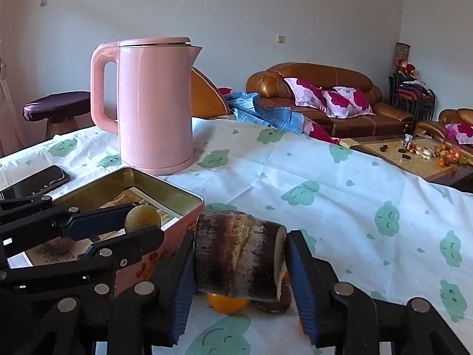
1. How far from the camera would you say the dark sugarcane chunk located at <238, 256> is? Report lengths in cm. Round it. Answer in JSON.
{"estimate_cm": 10}
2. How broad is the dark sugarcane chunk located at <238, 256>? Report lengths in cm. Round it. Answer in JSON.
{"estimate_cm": 4}
